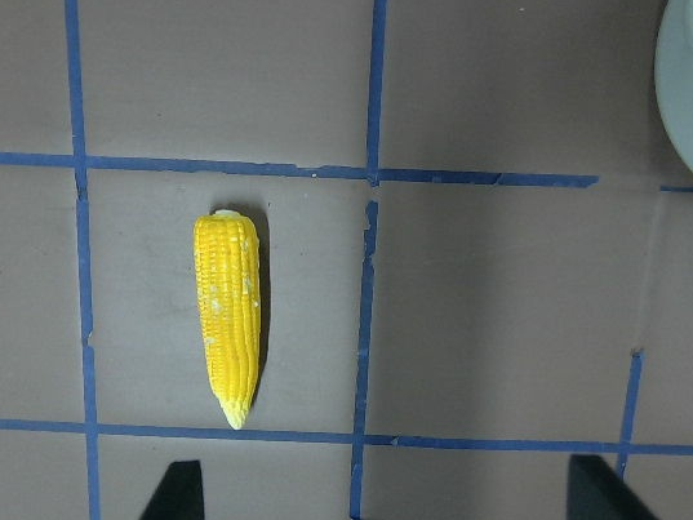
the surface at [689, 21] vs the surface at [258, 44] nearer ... the surface at [689, 21]
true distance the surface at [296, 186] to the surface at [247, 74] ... 0.097 meters
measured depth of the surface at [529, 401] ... 0.537 meters
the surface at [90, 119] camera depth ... 0.477 meters
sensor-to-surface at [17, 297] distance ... 0.511 meters
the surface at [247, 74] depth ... 0.470 meters
